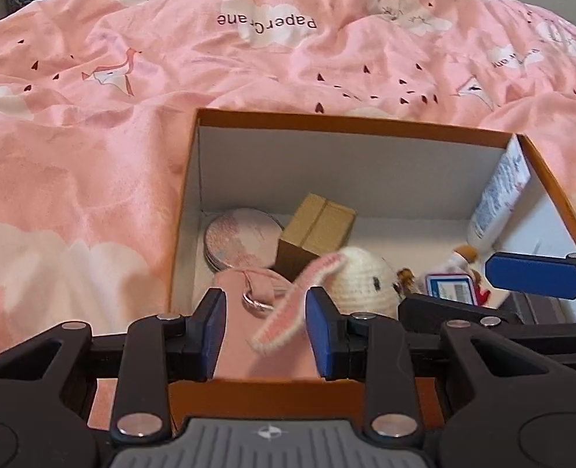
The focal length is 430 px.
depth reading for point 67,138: 37.8 centimeters
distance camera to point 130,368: 7.8 centimeters
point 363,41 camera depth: 66.7 centimeters
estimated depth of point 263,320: 29.0 centimeters
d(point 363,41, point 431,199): 38.8 centimeters
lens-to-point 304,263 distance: 32.1 centimeters
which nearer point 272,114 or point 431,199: Point 272,114
